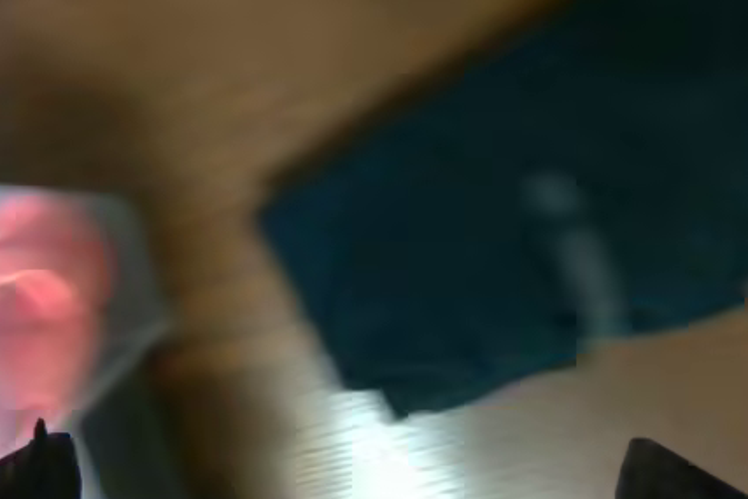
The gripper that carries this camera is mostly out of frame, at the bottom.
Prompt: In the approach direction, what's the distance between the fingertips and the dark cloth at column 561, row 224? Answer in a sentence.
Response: The forward offset of the dark cloth at column 561, row 224 from the gripper's fingertips along the approach axis is 140 mm.

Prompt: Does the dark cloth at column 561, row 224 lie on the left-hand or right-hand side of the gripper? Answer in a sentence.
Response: For alignment with the dark cloth at column 561, row 224, the direction of travel is right.

